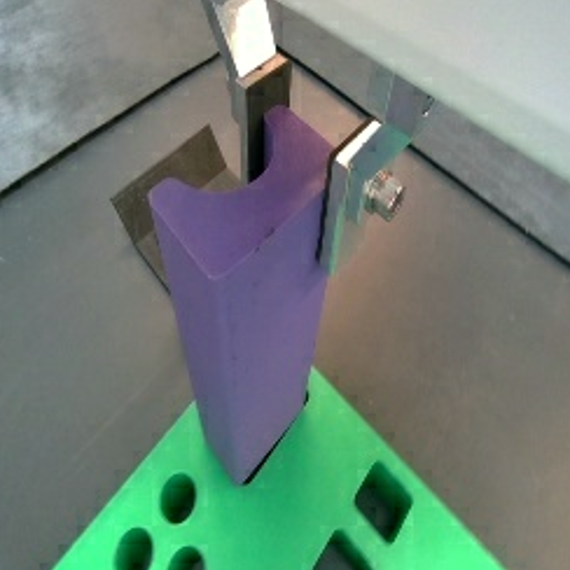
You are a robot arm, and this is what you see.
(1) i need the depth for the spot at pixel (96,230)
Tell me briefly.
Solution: Maybe 0.371 metres.
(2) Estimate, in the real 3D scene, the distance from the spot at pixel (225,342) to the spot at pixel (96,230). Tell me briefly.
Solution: About 0.304 metres apart.
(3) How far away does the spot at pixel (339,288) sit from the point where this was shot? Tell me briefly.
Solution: 0.340 metres from the camera.
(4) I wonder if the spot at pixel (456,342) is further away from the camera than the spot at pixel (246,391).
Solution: Yes
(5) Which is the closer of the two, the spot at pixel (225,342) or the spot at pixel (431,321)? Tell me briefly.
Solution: the spot at pixel (225,342)
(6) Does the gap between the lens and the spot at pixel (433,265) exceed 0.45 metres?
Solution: No
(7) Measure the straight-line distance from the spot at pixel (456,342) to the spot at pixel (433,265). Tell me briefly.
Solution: Best guess: 0.063 metres.
